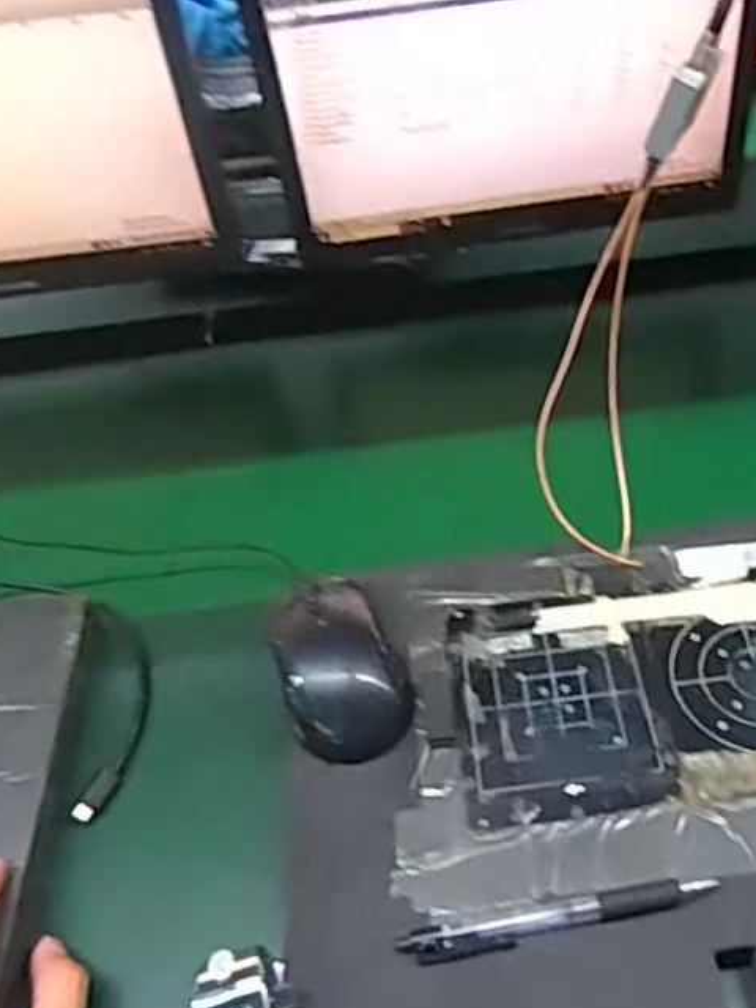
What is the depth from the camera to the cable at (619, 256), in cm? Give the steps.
Edges: (703, 35), (609, 561)
Physical span parallel to the image plane ≈ 28.0 cm
Span in pixels = √((703 − 609)² + (561 − 35)²) = 534 px
Focal length ≈ 930 px
Distance = focal length × physical span ÷ span in pixels = 930 × 28.0 ÷ 534 = 48.8 cm
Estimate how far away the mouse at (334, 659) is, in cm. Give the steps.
Edges: (309, 581), (375, 758)
Physical span parallel to the image plane ≈ 10.4 cm
Span in pixels = √((375 − 309)² + (758 − 581)²) = 189 px
Distance = focal length × physical span ÷ span in pixels = 930 × 10.4 ÷ 189 = 51.2 cm
